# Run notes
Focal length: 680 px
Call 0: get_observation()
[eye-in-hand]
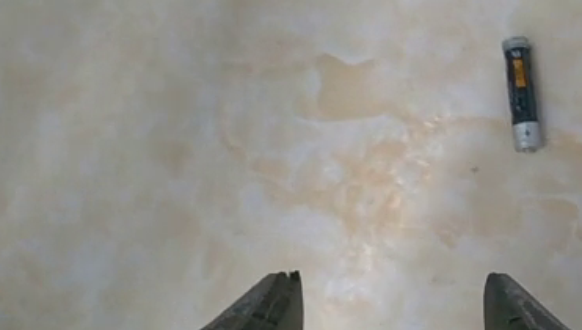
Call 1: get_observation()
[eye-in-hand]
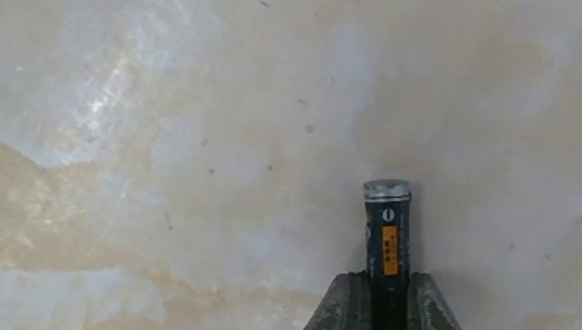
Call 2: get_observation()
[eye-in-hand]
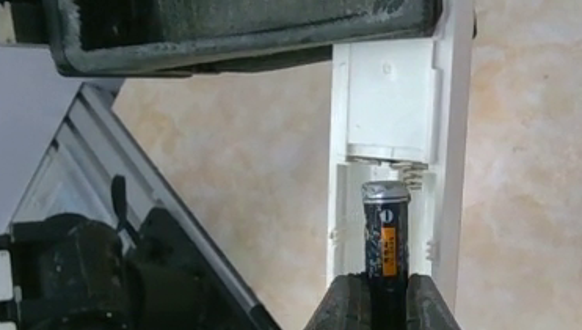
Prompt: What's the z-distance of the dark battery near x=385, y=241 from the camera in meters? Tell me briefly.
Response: 0.142 m, roughly.

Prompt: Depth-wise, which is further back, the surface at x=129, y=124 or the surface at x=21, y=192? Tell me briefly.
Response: I think the surface at x=21, y=192.

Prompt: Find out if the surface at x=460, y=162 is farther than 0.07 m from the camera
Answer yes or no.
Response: yes

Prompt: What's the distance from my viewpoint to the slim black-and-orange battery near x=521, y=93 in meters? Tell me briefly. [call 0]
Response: Somewhere near 0.240 m.

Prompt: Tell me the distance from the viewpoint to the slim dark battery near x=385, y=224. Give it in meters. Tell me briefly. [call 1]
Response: It's about 0.141 m away.

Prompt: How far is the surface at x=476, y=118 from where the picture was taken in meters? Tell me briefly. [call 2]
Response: The depth is 0.409 m.

